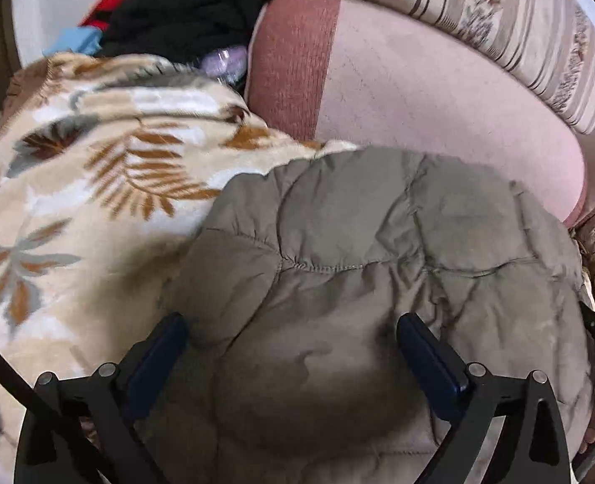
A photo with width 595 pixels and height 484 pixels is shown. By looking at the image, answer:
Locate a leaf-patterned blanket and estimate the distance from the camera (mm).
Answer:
(83, 212), 180 mm

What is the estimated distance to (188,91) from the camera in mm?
258

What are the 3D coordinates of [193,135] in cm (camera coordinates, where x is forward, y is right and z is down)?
(24.5, -11.2, -11.4)

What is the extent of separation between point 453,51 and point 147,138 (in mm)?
410

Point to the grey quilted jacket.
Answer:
(377, 275)

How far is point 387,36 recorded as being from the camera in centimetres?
23.1

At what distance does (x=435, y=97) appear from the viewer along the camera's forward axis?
0.262 metres

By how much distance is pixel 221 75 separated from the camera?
0.985 ft

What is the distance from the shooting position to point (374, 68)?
251 mm

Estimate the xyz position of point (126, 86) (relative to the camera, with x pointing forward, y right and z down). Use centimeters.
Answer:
(23.7, -22.5, -20.6)

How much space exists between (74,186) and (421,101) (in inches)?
16.42

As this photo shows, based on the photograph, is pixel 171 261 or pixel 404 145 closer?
pixel 171 261

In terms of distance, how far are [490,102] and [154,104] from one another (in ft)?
1.483

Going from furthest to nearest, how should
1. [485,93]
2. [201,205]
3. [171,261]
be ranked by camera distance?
1. [485,93]
2. [201,205]
3. [171,261]

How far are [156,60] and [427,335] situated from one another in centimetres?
40.9

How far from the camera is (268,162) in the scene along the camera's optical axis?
0.253 m

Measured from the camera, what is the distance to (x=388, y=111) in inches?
11.26

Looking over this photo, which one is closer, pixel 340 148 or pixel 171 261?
pixel 171 261

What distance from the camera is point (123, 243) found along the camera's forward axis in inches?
6.91
